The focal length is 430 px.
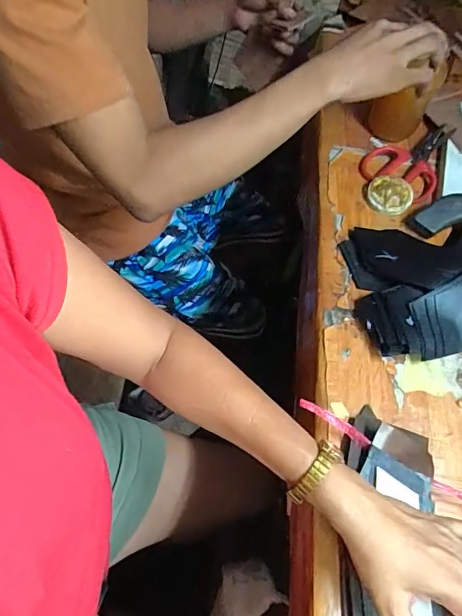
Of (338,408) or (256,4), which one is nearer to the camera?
(338,408)

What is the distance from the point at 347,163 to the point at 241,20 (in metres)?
0.34

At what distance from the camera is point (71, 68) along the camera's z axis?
0.42 meters

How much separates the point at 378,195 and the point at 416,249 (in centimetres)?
10.2

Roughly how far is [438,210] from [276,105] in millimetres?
248

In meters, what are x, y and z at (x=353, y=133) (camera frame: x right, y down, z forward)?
(0.189, -0.270, 0.661)

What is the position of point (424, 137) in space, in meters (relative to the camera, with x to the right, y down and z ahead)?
(0.302, -0.266, 0.671)

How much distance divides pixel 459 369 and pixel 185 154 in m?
0.38

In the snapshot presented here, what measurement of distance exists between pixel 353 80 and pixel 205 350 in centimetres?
33.4

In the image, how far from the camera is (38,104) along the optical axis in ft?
1.44

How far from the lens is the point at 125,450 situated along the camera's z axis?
0.54 meters

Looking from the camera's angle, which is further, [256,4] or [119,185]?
[256,4]

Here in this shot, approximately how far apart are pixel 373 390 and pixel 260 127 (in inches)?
12.17

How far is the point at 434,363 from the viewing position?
0.46m

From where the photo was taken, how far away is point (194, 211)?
0.86 m

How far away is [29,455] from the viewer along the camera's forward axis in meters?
0.23

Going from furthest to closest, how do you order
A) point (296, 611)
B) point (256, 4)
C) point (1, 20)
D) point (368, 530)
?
point (256, 4), point (1, 20), point (296, 611), point (368, 530)

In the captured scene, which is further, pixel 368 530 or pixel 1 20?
pixel 1 20

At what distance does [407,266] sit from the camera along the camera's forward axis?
495 mm

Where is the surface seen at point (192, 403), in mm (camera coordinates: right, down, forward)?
(-34, 85, 376)

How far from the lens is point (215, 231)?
88.4 cm

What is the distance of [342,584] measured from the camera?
342 millimetres

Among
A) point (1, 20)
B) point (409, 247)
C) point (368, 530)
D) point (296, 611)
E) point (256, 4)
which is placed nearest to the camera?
point (368, 530)
